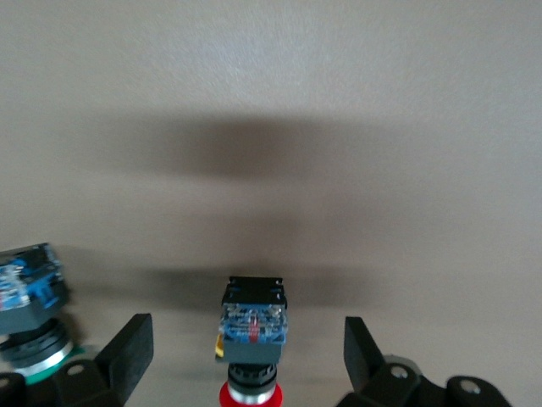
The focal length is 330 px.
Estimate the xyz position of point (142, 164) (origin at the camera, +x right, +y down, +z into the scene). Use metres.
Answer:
(-0.070, -0.022, 0.176)

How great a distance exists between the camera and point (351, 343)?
0.134 m

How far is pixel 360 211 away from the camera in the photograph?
18.7 cm

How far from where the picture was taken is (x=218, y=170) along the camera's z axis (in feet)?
0.585

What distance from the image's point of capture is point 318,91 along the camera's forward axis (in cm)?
16.8

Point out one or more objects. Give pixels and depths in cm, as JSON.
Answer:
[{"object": "button", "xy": [252, 326], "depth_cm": 17.3}]

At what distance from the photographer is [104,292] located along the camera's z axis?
198 millimetres

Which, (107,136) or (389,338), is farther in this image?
(389,338)

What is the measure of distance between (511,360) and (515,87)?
0.584 ft

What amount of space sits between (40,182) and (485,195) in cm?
24.9

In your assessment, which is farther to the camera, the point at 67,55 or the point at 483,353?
the point at 483,353

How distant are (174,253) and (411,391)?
140 mm

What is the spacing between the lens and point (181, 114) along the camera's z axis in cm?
16.9

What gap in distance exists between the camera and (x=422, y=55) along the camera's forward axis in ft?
0.538

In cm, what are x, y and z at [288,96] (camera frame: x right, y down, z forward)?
(0.8, -5.6, 16.8)

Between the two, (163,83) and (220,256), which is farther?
(220,256)

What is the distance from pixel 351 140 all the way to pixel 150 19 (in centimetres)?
11.6

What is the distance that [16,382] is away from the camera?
0.327ft
